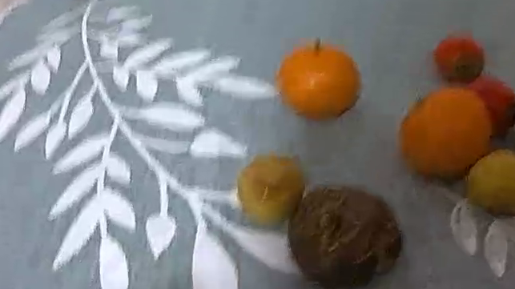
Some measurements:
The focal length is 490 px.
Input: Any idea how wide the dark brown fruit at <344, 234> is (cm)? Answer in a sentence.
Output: A gripper closing on the dark brown fruit at <344, 234> needs an opening of about 4.0 cm.
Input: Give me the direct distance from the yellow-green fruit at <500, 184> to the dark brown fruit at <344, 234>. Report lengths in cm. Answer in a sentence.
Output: Measured point to point, the yellow-green fruit at <500, 184> and the dark brown fruit at <344, 234> are 6.8 cm apart.
